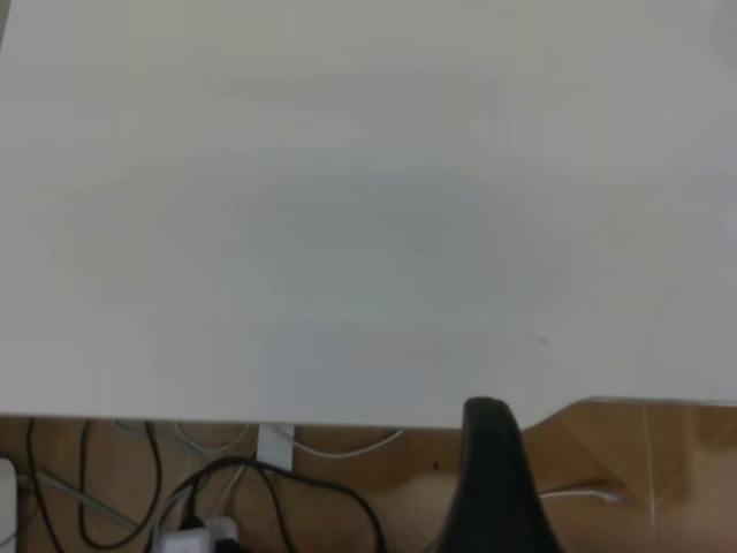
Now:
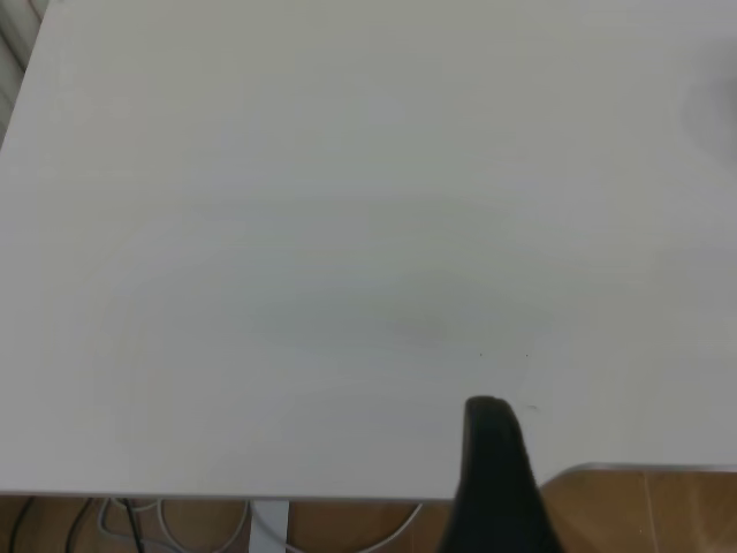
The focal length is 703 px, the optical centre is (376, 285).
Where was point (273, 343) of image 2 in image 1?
[284, 273]
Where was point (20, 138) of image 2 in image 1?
[16, 50]
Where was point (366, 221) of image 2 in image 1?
[379, 146]
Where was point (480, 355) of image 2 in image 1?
[492, 287]
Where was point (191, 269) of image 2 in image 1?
[200, 194]
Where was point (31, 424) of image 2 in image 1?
[47, 349]
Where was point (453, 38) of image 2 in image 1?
out of view
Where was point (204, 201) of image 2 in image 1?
[210, 121]
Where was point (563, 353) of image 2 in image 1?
[575, 286]
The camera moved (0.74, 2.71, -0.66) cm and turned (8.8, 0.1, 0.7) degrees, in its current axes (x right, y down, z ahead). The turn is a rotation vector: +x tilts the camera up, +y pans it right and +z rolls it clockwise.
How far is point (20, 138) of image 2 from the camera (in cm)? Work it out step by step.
In image 1: (16, 50)
Lens distortion: small
With the camera's turn undone = (16, 50) rotated by (-8.8, -0.1, -0.7) degrees = (26, 169)
Disparity in y = 169 - 138 = 31 px
Pixels from centre = 169 - 285 = -116 px
Depth = (focal length * move down - pixels from centre * move ahead) / disparity = (703 * 2.71 - (-116) * (-0.66)) / 31 = (1905.13 - 76.56) / 31 = 1828.57 / 31 = 59.0 cm
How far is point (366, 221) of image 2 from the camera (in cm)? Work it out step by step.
In image 1: (379, 146)
Lens distortion: small
With the camera's turn undone = (379, 146) rotated by (-8.8, -0.1, -0.7) degrees = (377, 256)
Disparity in y = 256 - 221 = 35 px
Pixels from centre = 256 - 285 = -29 px
Depth = (focal length * move down - pixels from centre * move ahead) / disparity = (703 * 2.71 - (-29) * (-0.66)) / 35 = (1905.13 - 19.14) / 35 = 1885.99 / 35 = 53.9 cm
